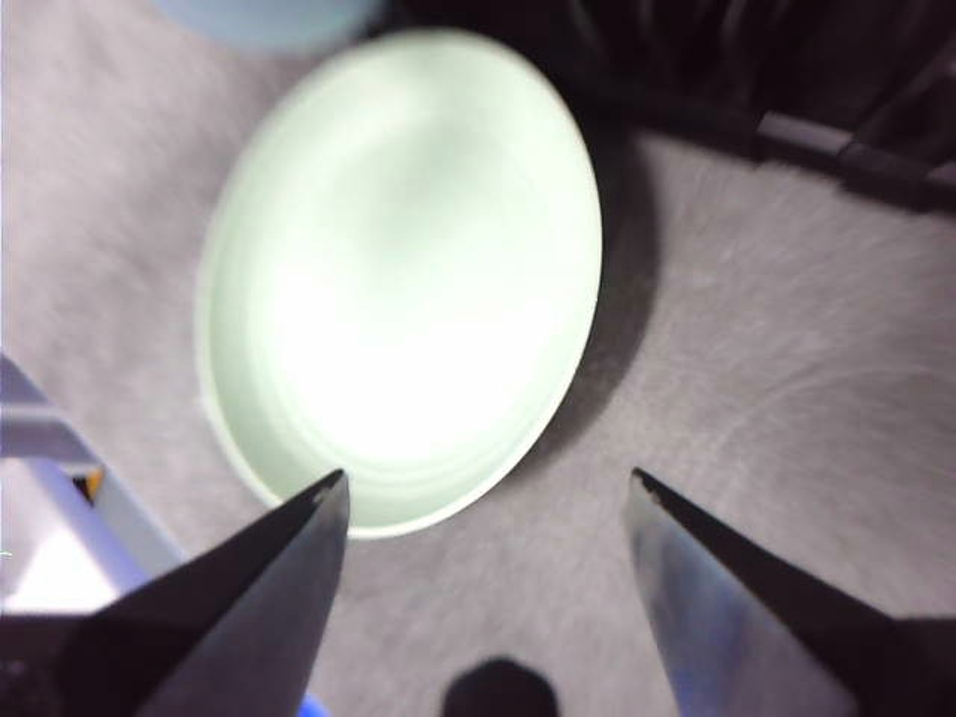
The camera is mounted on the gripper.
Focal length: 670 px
Left or right of the gripper: the round pale green plate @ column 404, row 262? Answer in a sentence. Measured against the claw, the round pale green plate lies left.
Along the approach axis, how far is the round pale green plate ahead of the jaws? Answer in a sentence. The axial distance from the jaws to the round pale green plate is 171 mm.
